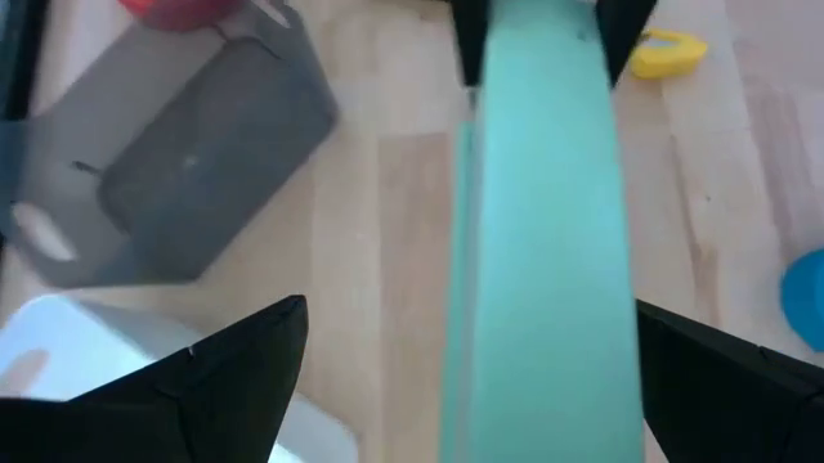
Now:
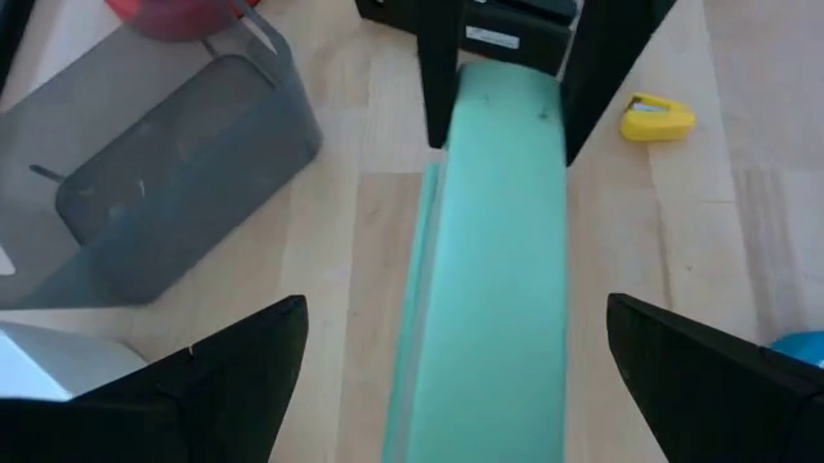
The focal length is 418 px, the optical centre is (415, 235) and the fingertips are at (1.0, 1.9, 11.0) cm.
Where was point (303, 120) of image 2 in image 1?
[319, 91]
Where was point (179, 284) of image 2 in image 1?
[219, 261]
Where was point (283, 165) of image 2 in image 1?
[303, 138]
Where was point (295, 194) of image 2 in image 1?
[319, 164]
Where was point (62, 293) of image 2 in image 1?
[116, 274]
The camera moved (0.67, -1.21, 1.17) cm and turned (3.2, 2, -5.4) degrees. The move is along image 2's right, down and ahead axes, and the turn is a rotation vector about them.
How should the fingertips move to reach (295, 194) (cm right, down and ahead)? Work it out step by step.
Same point in image 1: (319, 164)
Lens distortion: small
Corrected for the turn = (319, 164) rotated by (-3.2, -2, 5.4) degrees = (310, 178)
Shift in y = 178 - 194 = -16 px
Pixels from centre = 178 - 235 = -57 px
Depth = (focal length * move down - pixels from centre * move ahead) / shift = (418 * (-1.21) - (-57) * 1.17) / (-16) = (-505.78 - (-66.69)) / (-16) = -439.09 / (-16) = 27.4 cm
Right of the camera = (x - centre x) * depth / focal length = (295 - 415) * 27.4 / 418 = -7.9 cm
Down from the camera = (y - centre y) * depth / focal length = (194 - 235) * 27.4 / 418 = -2.7 cm
Offset = (right, down, depth) - fingertips = (-7.9, -2.7, 27.4) - (1.0, 1.9, 11.0) = (-8.9, -4.6, 16.4) cm
Between the fingers? no
